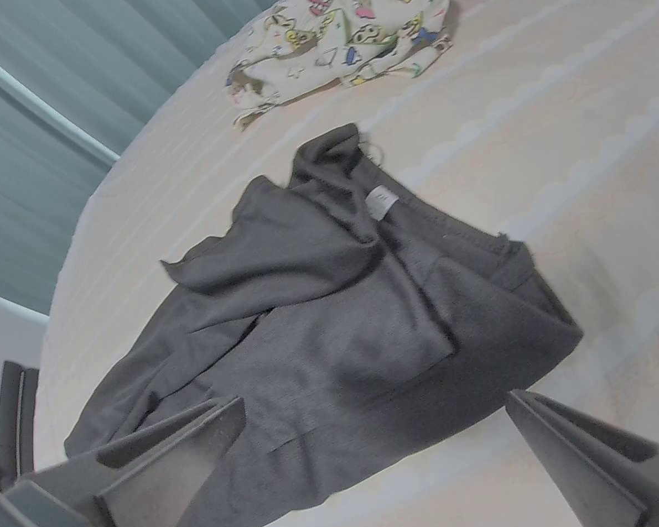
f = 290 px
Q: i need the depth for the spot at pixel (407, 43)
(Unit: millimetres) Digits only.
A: 217
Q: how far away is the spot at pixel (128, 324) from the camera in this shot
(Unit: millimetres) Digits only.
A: 346
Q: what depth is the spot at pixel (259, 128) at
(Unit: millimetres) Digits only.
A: 340
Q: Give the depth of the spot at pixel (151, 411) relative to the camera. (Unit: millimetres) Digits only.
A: 230
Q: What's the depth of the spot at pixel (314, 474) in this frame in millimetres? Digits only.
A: 131
